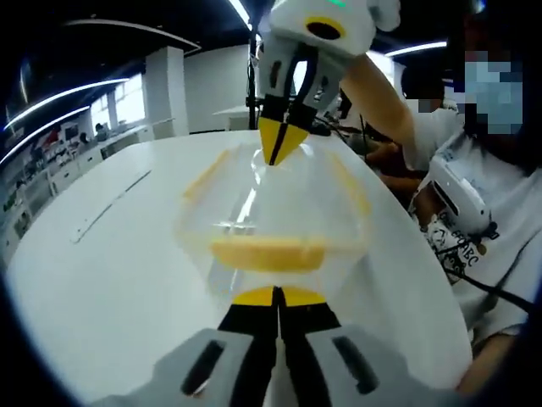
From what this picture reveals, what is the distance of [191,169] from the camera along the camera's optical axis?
15.49 inches

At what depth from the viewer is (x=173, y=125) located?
349.6 centimetres

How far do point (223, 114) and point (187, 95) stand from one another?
3.361 meters

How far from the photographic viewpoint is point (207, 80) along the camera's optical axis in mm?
3794

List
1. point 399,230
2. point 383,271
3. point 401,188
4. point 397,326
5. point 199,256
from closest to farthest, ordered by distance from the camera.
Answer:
point 397,326 → point 383,271 → point 199,256 → point 399,230 → point 401,188

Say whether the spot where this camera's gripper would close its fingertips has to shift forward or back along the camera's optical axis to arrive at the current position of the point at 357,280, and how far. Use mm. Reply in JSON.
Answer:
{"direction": "forward", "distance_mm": 28}

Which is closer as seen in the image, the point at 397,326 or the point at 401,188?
the point at 397,326

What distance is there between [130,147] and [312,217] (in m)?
1.148

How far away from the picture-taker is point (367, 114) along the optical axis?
0.243 metres

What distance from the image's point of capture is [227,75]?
12.284 ft

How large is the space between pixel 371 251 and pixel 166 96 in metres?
4.719

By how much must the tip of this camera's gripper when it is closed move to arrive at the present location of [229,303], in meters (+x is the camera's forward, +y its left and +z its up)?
(0.012, 0.037, -0.038)

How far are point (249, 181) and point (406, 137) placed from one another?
31.7cm

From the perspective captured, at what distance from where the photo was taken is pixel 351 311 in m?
0.125

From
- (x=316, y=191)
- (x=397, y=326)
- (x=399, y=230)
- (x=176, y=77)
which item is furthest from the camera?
(x=176, y=77)

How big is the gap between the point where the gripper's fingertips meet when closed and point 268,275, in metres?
0.044

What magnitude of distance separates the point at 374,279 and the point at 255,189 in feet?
0.746

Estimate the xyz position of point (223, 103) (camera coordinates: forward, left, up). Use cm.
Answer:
(417.0, 141.0, 267.5)

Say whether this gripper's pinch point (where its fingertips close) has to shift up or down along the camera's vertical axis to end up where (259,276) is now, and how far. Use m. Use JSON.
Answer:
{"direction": "down", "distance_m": 0.021}

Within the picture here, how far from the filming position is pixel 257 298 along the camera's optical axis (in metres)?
0.088

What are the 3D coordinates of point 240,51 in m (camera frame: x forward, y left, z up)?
(3.363, 0.920, 3.964)

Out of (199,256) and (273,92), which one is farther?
(199,256)

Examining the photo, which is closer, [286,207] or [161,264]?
[161,264]

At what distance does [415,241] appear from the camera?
186 mm

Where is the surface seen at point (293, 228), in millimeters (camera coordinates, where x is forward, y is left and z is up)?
(221, -23, -32)

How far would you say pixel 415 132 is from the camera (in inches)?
9.32
